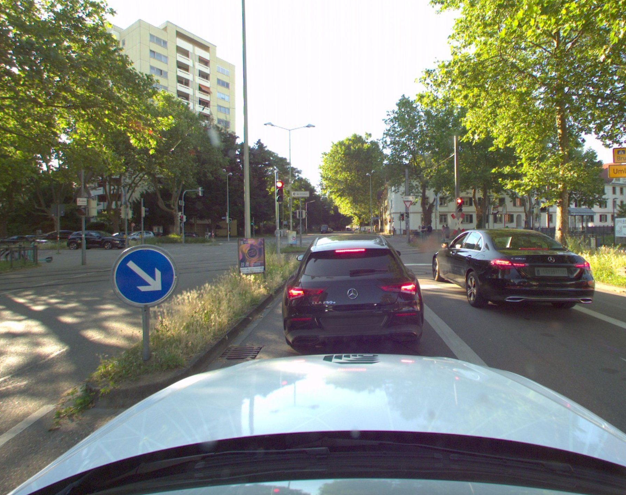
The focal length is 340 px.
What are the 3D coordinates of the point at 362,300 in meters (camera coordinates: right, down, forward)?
(0.57, 0.57, 3.71)

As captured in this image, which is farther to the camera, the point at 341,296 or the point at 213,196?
the point at 213,196

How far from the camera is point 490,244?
585 cm

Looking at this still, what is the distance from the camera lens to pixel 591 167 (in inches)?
472

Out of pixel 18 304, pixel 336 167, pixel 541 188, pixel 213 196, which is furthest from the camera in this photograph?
pixel 336 167

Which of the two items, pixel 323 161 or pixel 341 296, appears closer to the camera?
pixel 341 296

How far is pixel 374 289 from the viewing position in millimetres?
3699

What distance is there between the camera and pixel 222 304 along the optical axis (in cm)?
591

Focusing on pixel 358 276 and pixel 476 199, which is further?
pixel 476 199

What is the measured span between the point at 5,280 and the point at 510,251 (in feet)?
51.8

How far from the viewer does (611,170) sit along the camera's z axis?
787cm

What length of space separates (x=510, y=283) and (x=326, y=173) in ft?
218

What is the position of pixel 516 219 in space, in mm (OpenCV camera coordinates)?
(37135, -4980, 57218)

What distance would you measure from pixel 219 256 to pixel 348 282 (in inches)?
679

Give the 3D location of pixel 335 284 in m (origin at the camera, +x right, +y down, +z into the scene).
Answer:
(0.27, 0.40, 3.76)

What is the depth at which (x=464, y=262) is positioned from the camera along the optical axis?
6.43 meters

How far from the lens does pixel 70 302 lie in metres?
8.33

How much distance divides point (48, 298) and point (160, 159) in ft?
108

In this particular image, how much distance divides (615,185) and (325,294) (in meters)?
89.0

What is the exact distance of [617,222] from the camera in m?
21.0

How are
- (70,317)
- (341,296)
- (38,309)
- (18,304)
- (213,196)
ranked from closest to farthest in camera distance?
(341,296) → (70,317) → (38,309) → (18,304) → (213,196)

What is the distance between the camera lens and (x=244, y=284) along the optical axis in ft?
25.1

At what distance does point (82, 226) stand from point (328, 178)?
52471 mm
